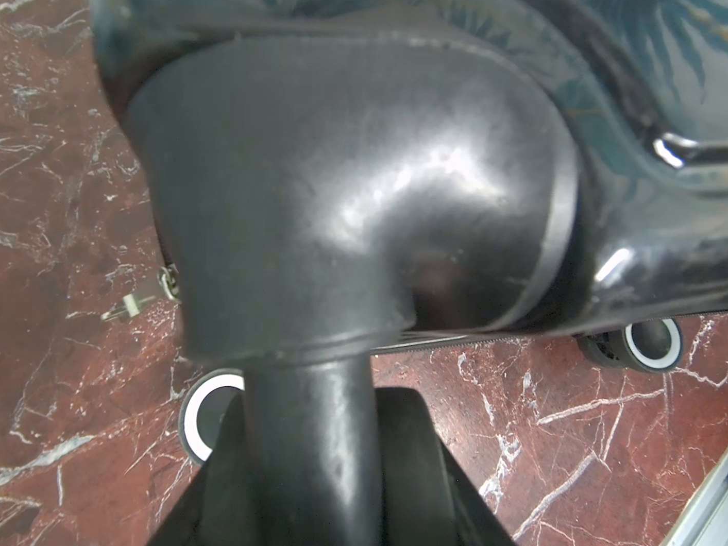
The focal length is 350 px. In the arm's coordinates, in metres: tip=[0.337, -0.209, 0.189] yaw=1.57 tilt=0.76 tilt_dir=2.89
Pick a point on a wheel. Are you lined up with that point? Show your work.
Wheel: pixel (649, 341)
Going straight down, the gripper lands at: (327, 442)
Offset right in the picture ≈ 0.297 m
Offset up in the picture ≈ 0.025 m
Picture right, in the arm's axes = (cos(yaw), sin(yaw)) = (cos(1.57), sin(1.57)) = (0.001, 1.000)
Picture up, in the arm's axes = (-sin(yaw), cos(yaw)) = (-1.000, 0.001)
Move = offset right × picture right + offset up × picture up = 0.297 × (0.001, 1.000) + 0.025 × (-1.000, 0.001) = (-0.025, 0.297) m
Goal = tip + move = (0.337, -0.209) + (-0.025, 0.297) = (0.312, 0.088) m
Distance to move = √((-0.025)² + 0.297²) = 0.298 m
Lined up (within 0.02 m)? 0.298 ≥ 0.02, so no
